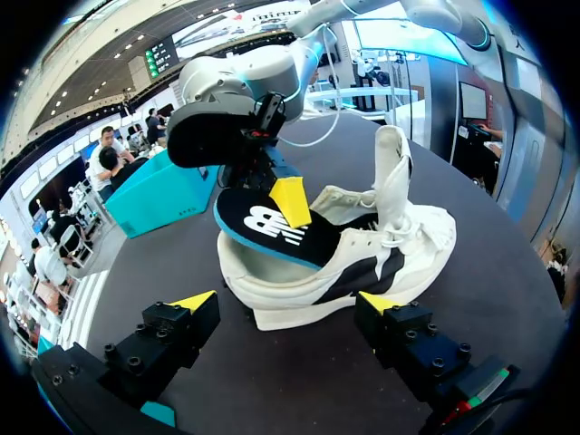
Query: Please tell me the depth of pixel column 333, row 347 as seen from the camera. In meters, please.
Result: Approximately 0.166 m.
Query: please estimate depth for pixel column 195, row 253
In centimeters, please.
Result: 32.6 cm, roughly.
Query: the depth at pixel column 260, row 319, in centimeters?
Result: I'd estimate 18.8 cm.
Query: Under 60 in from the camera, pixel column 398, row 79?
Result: no
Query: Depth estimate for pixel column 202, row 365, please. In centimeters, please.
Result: Around 16.8 cm.
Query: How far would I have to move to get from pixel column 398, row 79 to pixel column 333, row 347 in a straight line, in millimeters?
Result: 3845 mm or so.
